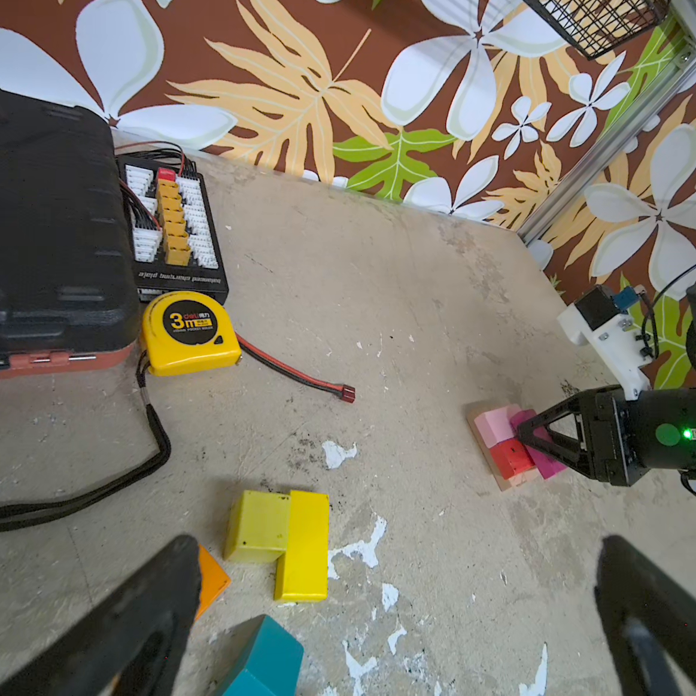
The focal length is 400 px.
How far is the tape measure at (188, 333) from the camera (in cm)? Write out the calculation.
True size ≈ 5.6 cm
Edge pixels: (181, 291), (196, 372)
Size in the image = √((196 − 181)² + (372 − 291)²) = 82 px
Depth = focal length × true size / size in the image = 400 × 5.6 / 82 = 27.3 cm
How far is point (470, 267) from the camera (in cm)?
61.6
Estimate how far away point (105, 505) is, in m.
0.221
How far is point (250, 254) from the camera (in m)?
0.386
